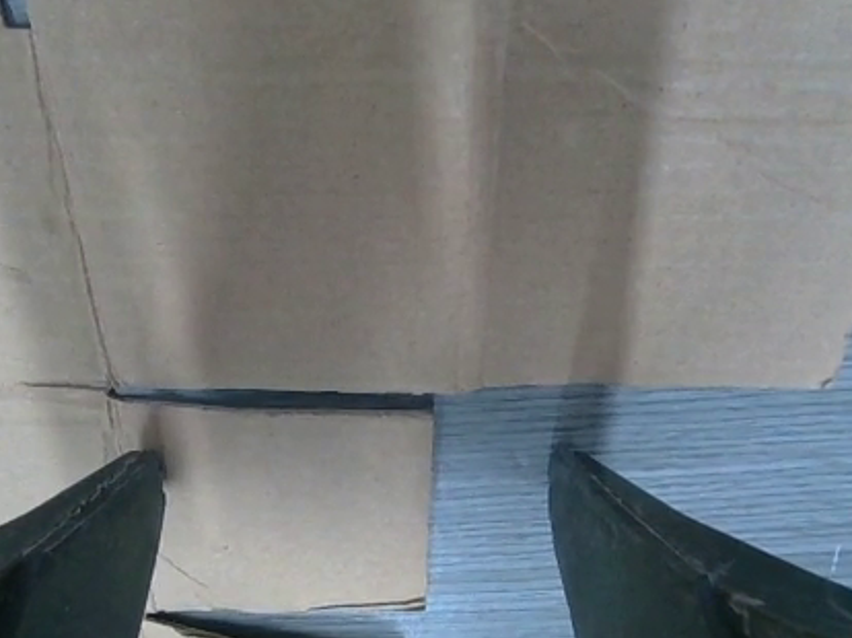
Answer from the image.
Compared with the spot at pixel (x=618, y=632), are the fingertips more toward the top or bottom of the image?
top
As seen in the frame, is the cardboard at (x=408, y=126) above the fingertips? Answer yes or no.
yes
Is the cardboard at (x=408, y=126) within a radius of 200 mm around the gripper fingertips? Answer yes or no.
yes
